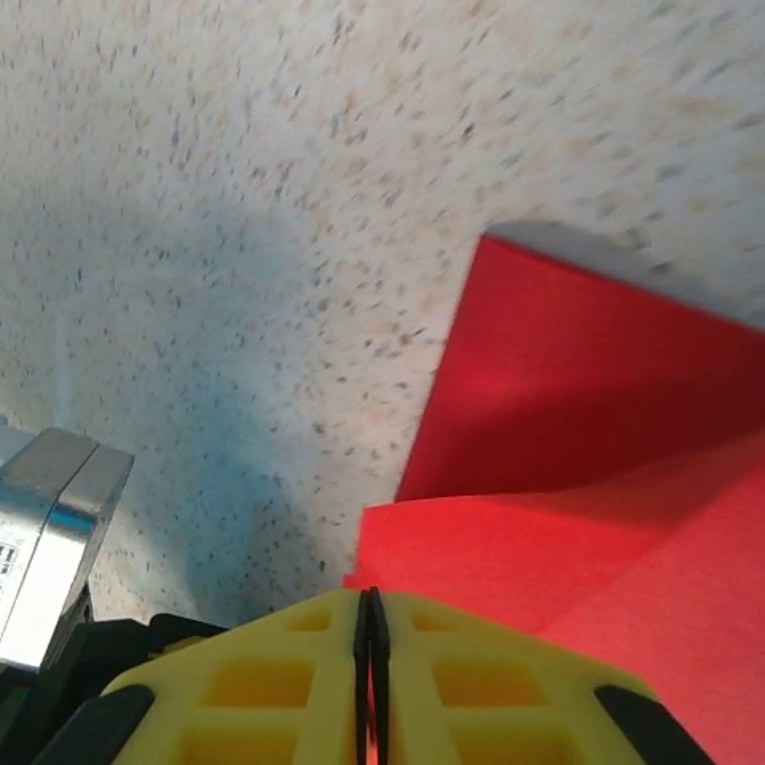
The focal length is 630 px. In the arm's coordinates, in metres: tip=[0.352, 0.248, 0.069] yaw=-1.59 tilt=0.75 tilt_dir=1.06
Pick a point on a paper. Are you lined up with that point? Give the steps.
Paper: at (614, 400)
Going straight down, the gripper lands at: (539, 516)
Error right in the picture ≈ 0.015 m
Error up in the picture ≈ 0.027 m
Picture right, in the arm's axes = (cos(yaw), sin(yaw)) = (cos(-1.59), sin(-1.59)) = (-0.019, -1.000)
Picture up, in the arm's axes = (-sin(yaw), cos(yaw)) = (1.000, -0.019)
Move = error right * picture right + error up * picture up = 0.015 * (-0.019, -1.000) + 0.027 * (1.000, -0.019) = (0.027, -0.016) m
Target = tip + move = (0.352, 0.248) + (0.027, -0.016) = (0.379, 0.232) m
Distance to move = sqrt(0.027^2 + (-0.016)^2) = 0.031 m
Lined up (within 0.02 m)? 0.031 >= 0.02, so no
